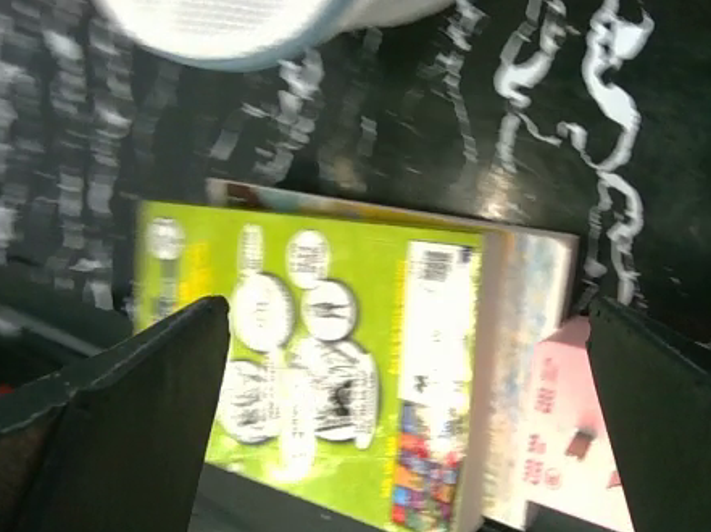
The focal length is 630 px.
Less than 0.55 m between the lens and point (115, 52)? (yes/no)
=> yes
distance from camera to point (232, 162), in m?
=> 0.381 m
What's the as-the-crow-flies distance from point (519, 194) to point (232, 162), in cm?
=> 17.9 cm
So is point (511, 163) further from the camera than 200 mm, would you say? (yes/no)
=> yes
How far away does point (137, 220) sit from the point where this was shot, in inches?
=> 17.0 in
